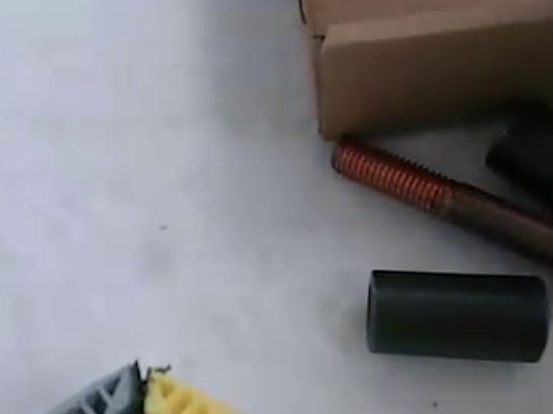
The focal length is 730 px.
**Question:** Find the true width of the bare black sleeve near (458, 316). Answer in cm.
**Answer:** 1.8 centimeters

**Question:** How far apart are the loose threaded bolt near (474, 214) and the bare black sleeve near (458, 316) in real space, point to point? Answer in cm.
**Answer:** 2.7 centimeters

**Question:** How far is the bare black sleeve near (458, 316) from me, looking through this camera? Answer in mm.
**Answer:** 151 millimeters

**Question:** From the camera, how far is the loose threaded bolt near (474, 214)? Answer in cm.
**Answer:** 16.5 centimeters

